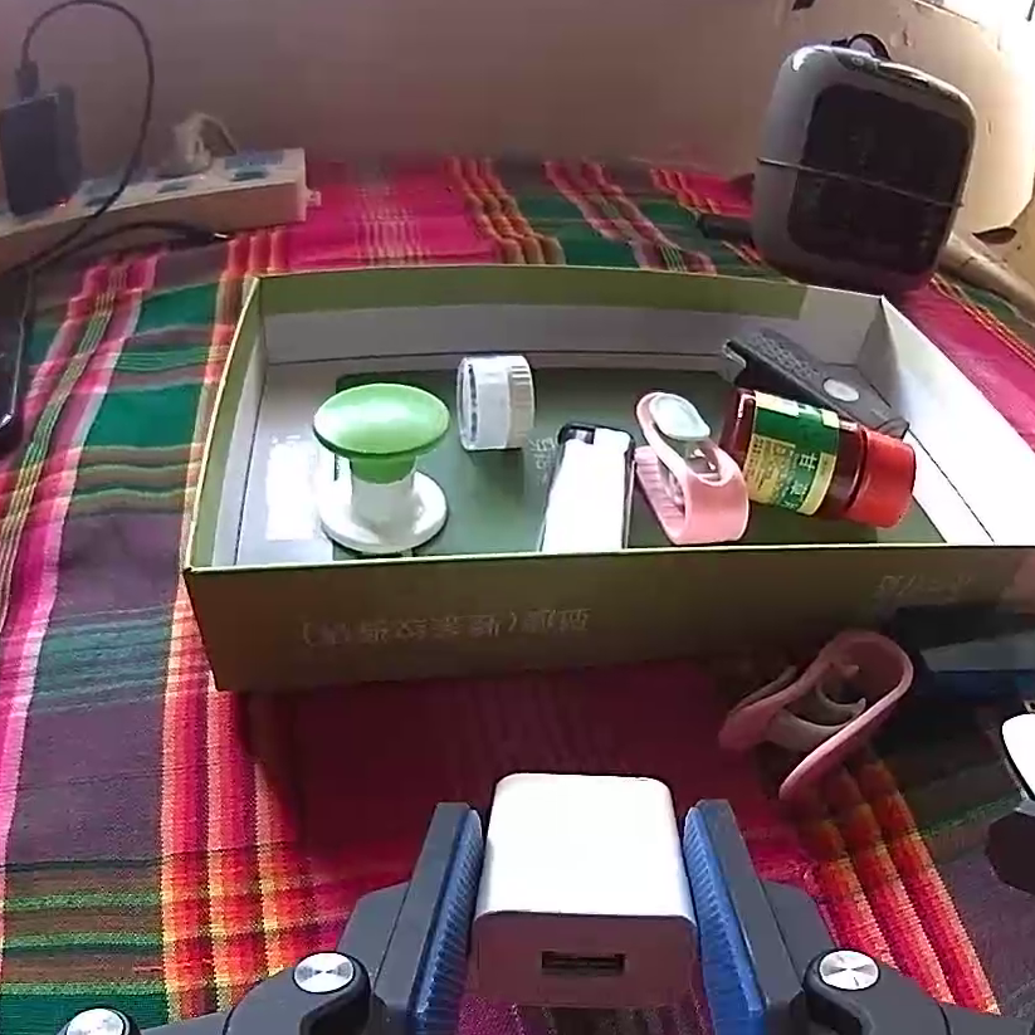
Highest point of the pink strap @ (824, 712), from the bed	2.4 cm
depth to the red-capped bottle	20.5 cm
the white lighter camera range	19.8 cm
